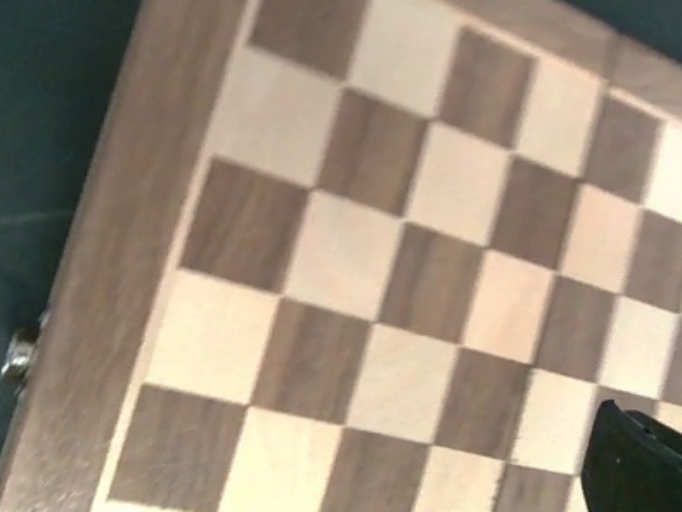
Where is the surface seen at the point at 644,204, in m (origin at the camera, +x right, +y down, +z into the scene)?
(0.101, -0.017, 0.236)

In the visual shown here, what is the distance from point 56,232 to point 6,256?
0.57 inches

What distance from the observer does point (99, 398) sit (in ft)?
0.543

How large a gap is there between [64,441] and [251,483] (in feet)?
0.167

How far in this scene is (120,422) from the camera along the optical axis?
16.8 cm

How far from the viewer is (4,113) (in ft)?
0.559

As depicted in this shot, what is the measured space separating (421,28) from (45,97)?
0.351 ft

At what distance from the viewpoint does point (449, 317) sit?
0.207 meters

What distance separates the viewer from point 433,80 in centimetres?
19.7

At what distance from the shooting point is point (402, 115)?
194mm

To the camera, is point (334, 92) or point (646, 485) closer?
point (646, 485)

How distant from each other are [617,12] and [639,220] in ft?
0.268

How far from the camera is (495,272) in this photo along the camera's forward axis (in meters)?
0.212

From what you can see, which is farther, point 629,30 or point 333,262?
point 629,30

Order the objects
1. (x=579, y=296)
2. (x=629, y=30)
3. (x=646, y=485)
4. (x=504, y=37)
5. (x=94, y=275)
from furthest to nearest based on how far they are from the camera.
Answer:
(x=629, y=30)
(x=579, y=296)
(x=504, y=37)
(x=94, y=275)
(x=646, y=485)

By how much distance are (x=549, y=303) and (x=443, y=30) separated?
0.091 meters

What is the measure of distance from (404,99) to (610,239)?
8.8 cm

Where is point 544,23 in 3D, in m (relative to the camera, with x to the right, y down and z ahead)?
(0.063, -0.072, 0.212)

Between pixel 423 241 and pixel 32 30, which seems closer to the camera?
pixel 32 30

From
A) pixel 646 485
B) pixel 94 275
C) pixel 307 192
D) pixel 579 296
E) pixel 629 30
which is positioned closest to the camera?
pixel 646 485

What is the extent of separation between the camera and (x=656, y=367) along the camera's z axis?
24.5 centimetres

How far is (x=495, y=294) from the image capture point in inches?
8.40

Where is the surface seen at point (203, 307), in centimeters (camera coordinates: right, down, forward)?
(-3.6, 1.3, 17.4)
